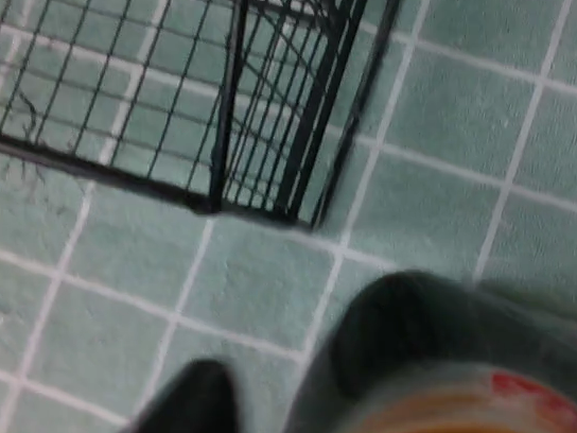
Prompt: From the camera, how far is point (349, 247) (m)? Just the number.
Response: 0.335

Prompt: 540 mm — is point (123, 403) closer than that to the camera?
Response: yes

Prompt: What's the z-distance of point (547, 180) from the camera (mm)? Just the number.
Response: 322

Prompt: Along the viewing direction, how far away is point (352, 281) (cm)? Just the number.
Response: 33.3

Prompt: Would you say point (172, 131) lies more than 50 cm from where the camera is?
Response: no

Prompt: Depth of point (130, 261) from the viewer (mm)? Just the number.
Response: 353

